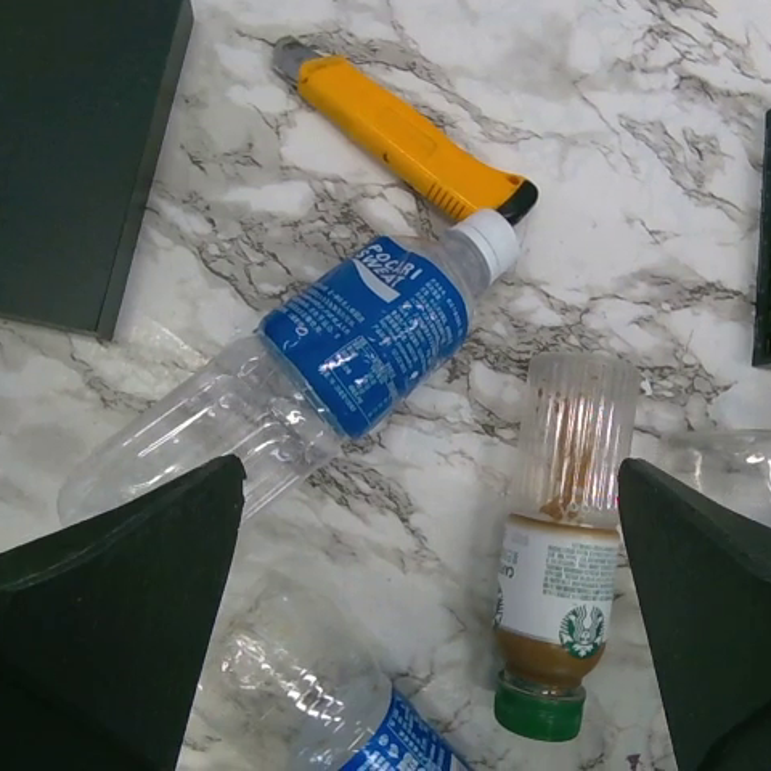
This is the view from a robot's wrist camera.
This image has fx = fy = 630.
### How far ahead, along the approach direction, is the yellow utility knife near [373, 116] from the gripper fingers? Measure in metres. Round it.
0.21 metres

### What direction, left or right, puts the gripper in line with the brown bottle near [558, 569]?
right

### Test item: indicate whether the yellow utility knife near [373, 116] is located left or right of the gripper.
left

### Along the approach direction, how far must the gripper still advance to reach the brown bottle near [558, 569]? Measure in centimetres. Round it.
3 centimetres

